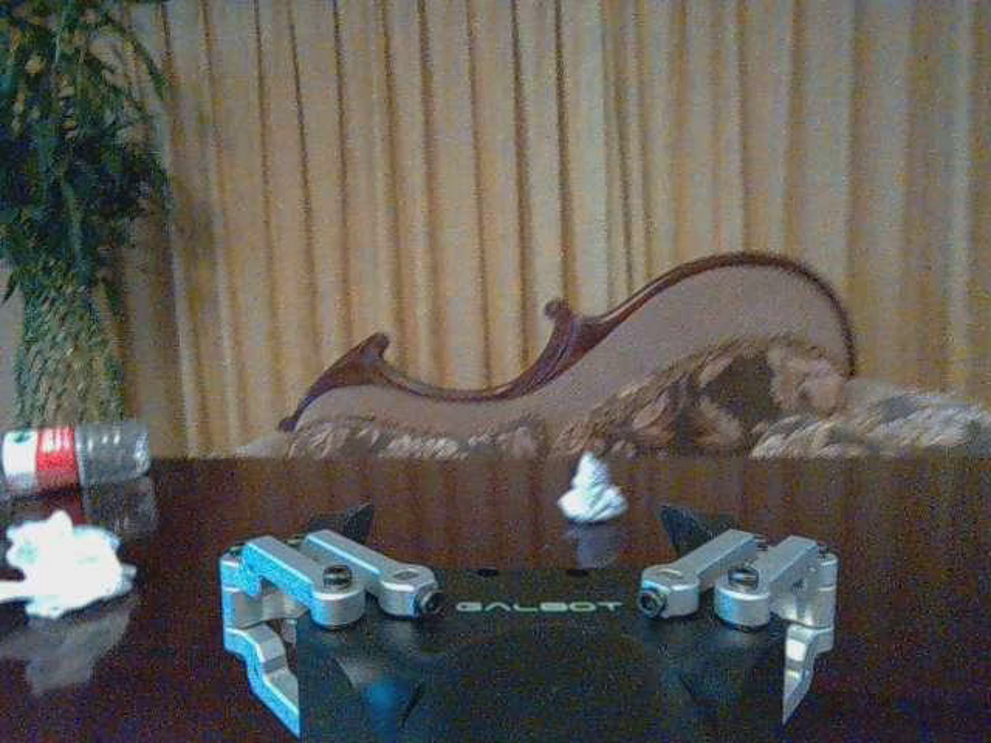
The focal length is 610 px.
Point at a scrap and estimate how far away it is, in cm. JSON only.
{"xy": [592, 489], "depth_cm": 44.1}
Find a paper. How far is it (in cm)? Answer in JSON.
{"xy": [61, 559], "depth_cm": 34.9}
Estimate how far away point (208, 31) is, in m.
2.411
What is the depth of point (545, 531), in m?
0.434
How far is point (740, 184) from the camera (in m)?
2.155
